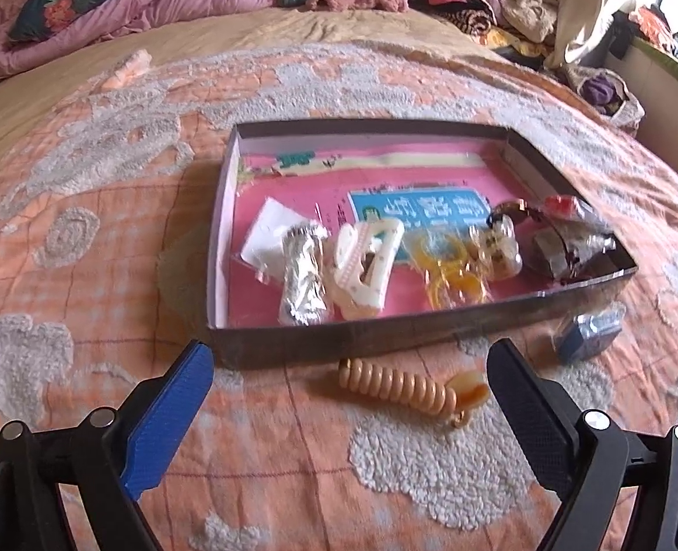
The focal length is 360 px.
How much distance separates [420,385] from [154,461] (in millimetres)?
134

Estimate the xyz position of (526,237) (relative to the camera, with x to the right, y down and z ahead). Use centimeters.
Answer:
(14.4, -2.7, 24.8)

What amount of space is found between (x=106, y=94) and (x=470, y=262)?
59.5 centimetres

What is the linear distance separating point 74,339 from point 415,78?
2.014ft

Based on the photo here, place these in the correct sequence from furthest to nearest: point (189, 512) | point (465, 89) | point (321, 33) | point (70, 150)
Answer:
point (321, 33), point (465, 89), point (70, 150), point (189, 512)

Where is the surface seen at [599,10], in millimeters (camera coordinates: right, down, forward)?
(1213, -1202, 980)

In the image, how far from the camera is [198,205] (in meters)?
0.277

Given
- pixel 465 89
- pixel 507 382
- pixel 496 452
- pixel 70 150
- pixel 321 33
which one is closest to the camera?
pixel 507 382

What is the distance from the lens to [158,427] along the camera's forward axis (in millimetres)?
73

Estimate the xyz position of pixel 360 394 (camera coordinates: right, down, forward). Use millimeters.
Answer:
(11, 63, 184)

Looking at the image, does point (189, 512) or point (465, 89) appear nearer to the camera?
point (189, 512)

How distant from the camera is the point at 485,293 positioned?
217mm

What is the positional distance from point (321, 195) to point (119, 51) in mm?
979

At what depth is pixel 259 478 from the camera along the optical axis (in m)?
0.152

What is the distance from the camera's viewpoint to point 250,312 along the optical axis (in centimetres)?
21.1

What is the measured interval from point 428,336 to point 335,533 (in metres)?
0.117

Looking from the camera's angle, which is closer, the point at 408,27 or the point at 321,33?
the point at 321,33

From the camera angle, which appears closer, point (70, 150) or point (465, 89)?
point (70, 150)

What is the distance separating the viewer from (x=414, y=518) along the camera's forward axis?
0.144 m

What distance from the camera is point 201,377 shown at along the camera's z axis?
101mm

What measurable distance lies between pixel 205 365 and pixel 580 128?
0.625 meters

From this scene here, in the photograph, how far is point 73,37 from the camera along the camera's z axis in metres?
0.824

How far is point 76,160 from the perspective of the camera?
0.328m
